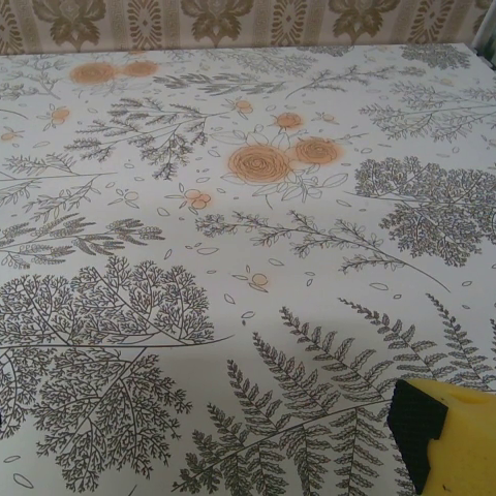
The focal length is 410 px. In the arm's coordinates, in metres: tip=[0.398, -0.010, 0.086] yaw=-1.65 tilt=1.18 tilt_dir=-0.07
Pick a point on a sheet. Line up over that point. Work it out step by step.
Sheet: pixel (192, 257)
Where the gripper would land: (199, 477)
Offset right in the image ≈ 0.000 m
Offset up in the image ≈ 0.103 m
Image right, in the arm's axes = (cos(yaw), sin(yaw)) = (cos(-1.65), sin(-1.65)) = (-0.079, -0.997)
Image up, in the arm's axes = (-sin(yaw), cos(yaw)) = (0.997, -0.079)
Move = offset right · image right + offset up · image up = 0.000 · (-0.079, -0.997) + 0.103 · (0.997, -0.079) = (0.103, -0.008) m
New position = tip + move = (0.398, -0.010) + (0.103, -0.008) = (0.501, -0.018) m
Length of the move = √(0.103² + (-0.008)²) = 0.103 m
Lined up before the move (within 0.02 m)? 0.103 ≥ 0.02, so no
